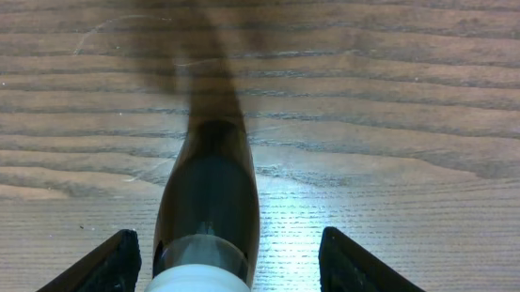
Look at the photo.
[request] tool tip to the dark bottle, in tool frame
Round it.
[reply] left by 0 centimeters, then up by 1 centimeter, then forward by 2 centimeters
